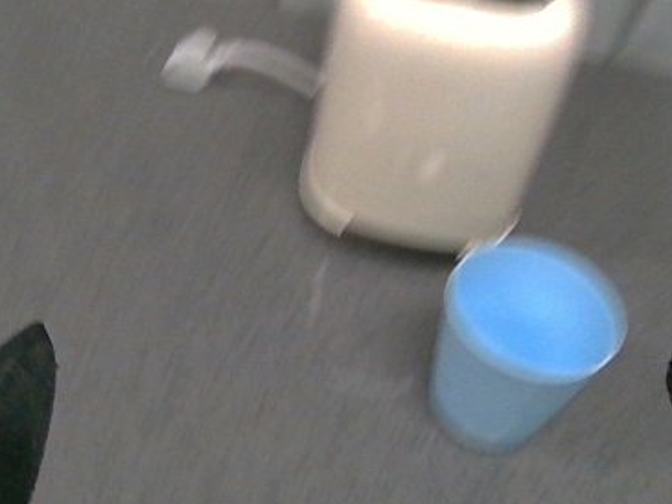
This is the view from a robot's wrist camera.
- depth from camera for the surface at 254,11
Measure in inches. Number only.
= 23.5
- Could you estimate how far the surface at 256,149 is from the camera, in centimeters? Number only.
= 49.0
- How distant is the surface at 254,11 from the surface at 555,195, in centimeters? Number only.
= 28.4
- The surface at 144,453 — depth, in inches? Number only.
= 13.7
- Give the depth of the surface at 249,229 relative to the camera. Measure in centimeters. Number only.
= 44.3
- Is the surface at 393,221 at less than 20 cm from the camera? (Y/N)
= N
